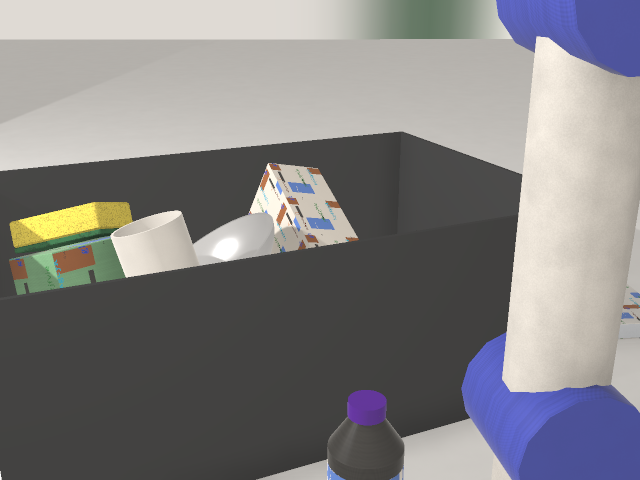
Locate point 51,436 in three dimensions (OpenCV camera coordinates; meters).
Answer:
(-0.214, 0.157, 0.602)

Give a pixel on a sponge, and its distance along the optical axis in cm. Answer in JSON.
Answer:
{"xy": [69, 226], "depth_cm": 82.0}

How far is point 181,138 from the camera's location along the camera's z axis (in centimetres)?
210.6

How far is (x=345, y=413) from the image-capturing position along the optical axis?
0.725m

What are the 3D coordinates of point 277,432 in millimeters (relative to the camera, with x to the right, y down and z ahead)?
(-39, 178, 697)

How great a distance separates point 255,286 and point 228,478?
188mm

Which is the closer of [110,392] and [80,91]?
[110,392]

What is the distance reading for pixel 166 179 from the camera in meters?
0.987

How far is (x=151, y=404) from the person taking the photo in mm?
632

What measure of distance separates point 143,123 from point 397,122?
780 mm

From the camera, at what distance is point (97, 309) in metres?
0.586

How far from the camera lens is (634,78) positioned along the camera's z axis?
35.8cm

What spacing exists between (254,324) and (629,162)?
1.196 ft

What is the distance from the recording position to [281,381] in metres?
0.681

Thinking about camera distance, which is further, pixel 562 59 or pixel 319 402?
pixel 319 402

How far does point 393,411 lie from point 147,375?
0.258 meters

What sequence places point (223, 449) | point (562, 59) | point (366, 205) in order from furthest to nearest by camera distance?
1. point (366, 205)
2. point (223, 449)
3. point (562, 59)

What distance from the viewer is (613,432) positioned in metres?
0.412
